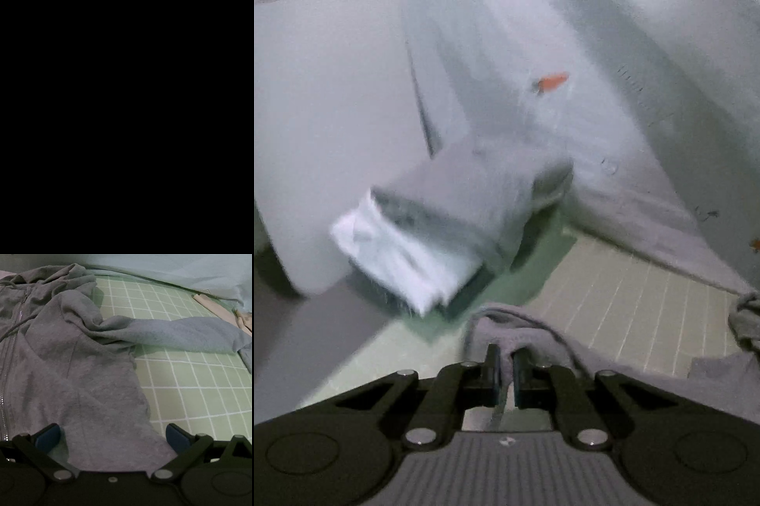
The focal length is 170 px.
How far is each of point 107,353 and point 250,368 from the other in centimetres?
31.0

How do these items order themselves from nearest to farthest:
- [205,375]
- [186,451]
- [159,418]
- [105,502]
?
[105,502] → [186,451] → [159,418] → [205,375]

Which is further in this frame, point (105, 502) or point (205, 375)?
point (205, 375)

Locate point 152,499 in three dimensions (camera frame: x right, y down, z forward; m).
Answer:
(0.009, 0.037, 0.044)

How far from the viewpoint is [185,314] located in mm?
368

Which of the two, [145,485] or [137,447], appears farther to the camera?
[137,447]

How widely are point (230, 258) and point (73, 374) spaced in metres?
0.540

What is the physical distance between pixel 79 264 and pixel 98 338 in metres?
0.292

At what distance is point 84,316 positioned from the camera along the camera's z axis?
20.1 cm

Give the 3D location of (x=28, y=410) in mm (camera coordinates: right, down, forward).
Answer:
(-100, 32, 155)

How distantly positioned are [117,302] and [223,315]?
1.094ft

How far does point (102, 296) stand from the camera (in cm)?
33.5

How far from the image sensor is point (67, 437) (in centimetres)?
15.0

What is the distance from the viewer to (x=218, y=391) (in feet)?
0.793

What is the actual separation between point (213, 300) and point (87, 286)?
0.435 m

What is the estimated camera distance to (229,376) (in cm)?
27.1

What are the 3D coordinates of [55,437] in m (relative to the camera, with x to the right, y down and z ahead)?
(-0.052, 0.043, 0.115)

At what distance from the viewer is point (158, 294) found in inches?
15.48

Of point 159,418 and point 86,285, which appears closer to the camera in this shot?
point 159,418

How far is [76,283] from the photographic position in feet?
0.834

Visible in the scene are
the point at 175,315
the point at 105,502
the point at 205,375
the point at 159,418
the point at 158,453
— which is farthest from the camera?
the point at 175,315

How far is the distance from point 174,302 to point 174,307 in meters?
0.029

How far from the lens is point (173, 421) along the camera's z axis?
0.195 m
